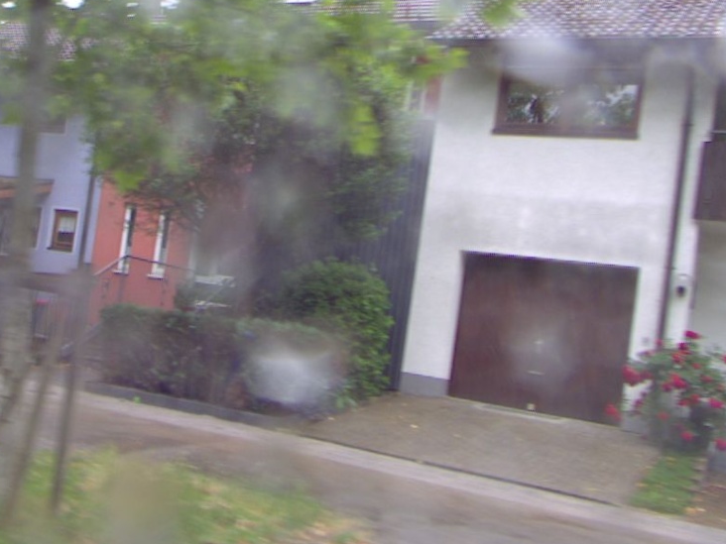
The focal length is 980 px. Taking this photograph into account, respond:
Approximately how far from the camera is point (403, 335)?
600 inches

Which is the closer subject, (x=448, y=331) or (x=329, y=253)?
(x=329, y=253)

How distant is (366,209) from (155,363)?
11.3 ft

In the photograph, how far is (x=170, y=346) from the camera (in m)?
12.3

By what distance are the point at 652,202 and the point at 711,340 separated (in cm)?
224

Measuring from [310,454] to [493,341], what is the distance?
18.0 ft

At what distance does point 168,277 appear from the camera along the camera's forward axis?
19671mm

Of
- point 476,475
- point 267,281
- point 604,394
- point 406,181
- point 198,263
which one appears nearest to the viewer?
point 476,475

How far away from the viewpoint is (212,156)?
13076 millimetres

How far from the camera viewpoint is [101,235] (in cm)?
2037

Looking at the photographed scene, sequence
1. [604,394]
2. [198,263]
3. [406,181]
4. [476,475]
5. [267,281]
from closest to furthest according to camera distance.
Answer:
[476,475], [406,181], [604,394], [267,281], [198,263]

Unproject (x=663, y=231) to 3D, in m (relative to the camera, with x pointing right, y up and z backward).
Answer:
(3.92, 0.52, -14.11)

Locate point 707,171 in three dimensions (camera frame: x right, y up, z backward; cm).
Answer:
(441, 126, -1391)

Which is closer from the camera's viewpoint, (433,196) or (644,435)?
(644,435)

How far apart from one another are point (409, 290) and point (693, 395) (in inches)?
167

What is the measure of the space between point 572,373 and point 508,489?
4813 millimetres

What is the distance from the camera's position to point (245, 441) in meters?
10.4

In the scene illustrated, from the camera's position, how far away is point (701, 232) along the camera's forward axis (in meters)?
14.3

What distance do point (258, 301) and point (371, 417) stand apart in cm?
327

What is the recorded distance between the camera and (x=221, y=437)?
10399 millimetres

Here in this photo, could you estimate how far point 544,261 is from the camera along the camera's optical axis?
14.8 metres

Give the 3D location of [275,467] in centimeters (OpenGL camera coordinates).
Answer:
(-82, -174, -905)

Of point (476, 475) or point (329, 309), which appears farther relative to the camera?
point (329, 309)
